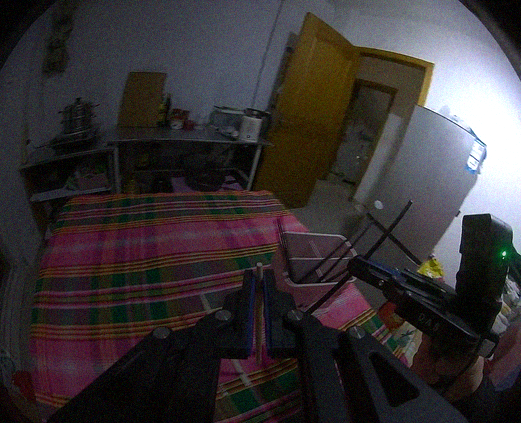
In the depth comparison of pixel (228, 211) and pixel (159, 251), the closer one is pixel (159, 251).
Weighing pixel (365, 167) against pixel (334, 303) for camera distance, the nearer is pixel (334, 303).
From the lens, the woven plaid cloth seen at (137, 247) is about 39 cm away.
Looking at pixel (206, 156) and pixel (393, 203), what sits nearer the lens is pixel (393, 203).
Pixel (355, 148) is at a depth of 343 cm.
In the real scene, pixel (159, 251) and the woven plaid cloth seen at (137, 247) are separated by 6 cm, point to point.
